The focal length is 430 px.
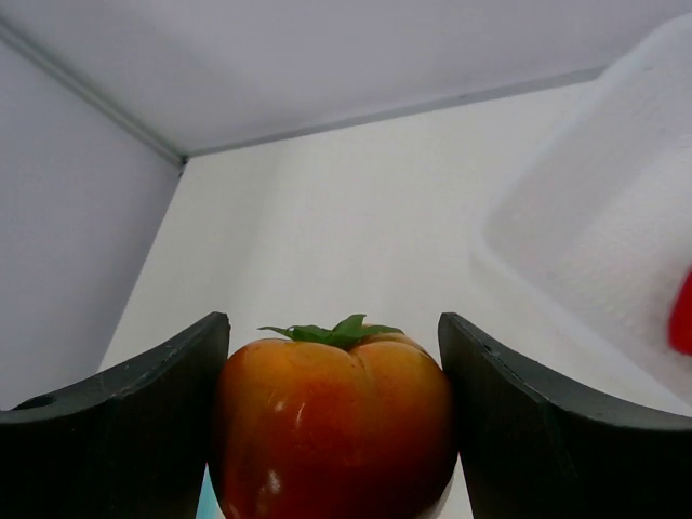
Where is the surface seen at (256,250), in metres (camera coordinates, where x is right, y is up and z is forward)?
(-0.135, 0.019, 0.641)

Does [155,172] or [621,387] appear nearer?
[621,387]

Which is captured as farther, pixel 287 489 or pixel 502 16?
pixel 502 16

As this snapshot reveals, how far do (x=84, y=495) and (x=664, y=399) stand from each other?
28.7cm

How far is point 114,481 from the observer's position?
0.231 feet

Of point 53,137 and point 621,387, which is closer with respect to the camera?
point 621,387

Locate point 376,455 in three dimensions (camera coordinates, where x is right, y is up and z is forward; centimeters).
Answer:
(0.7, -4.6, 10.0)

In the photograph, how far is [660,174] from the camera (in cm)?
38.8

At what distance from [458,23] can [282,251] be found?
36.2 cm

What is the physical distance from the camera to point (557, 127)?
0.350m

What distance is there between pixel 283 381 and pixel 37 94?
833 mm

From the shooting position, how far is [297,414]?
101 mm

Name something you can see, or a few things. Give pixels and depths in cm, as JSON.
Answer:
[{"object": "white translucent tray", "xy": [606, 238], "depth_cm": 38.9}, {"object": "orange-red fruit", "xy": [335, 427], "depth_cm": 10.0}, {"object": "pepper", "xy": [683, 314], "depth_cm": 31.2}]

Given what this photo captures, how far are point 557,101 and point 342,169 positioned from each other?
0.949 ft

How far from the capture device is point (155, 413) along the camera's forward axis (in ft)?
0.281

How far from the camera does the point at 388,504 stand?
0.098m

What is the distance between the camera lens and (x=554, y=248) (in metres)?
0.406

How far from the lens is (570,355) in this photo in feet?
1.199
